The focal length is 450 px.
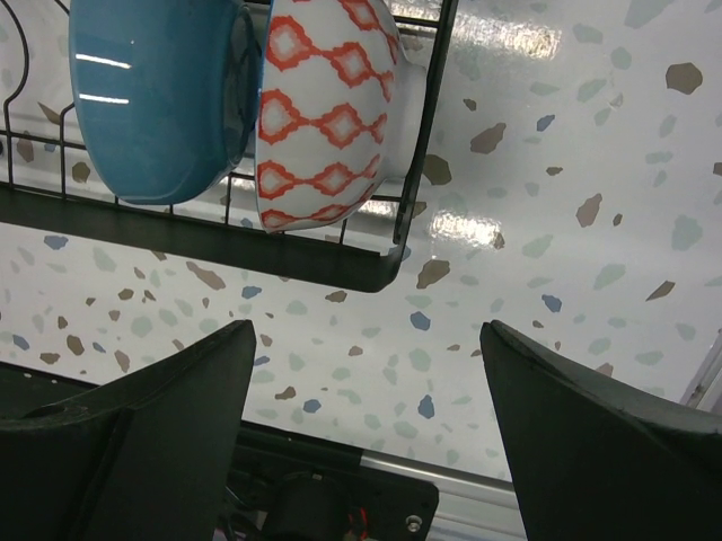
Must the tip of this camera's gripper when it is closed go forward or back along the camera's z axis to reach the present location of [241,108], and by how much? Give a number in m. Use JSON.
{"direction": "forward", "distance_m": 0.049}

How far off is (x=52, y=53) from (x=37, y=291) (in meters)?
0.175

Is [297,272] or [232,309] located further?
[232,309]

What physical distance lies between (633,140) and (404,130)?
5.91 inches

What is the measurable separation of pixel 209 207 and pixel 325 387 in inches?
6.12

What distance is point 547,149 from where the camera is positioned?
252mm

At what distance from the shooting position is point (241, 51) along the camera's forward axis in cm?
18.7

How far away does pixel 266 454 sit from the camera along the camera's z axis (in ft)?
1.185

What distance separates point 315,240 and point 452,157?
0.318ft

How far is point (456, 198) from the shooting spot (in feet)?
0.886

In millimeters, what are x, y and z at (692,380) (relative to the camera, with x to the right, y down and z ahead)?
(219, 70, 298)

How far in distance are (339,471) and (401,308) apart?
0.153m

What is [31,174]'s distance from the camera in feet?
0.983

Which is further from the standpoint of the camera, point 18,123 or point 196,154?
point 18,123

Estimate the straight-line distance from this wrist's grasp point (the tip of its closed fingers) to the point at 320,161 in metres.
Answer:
0.062

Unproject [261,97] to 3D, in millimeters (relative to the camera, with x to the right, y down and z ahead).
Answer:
(-35, -58, 142)

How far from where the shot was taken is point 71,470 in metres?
0.060

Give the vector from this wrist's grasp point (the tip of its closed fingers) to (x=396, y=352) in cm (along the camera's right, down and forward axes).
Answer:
(2.0, 3.6, 16.9)

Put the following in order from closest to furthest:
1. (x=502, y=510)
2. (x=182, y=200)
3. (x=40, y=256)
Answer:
(x=182, y=200), (x=40, y=256), (x=502, y=510)

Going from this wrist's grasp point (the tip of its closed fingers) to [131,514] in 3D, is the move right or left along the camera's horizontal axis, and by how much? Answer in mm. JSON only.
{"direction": "left", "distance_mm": 39}

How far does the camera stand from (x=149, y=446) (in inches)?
3.15

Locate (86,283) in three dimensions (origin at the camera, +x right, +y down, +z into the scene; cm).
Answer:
(-21.3, 0.5, 33.0)

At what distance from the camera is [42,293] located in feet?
1.111

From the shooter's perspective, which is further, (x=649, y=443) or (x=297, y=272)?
(x=297, y=272)

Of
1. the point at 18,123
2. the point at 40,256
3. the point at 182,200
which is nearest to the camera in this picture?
the point at 182,200

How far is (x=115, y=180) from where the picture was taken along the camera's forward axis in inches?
6.87

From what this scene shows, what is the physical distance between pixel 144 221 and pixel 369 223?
13.4 centimetres
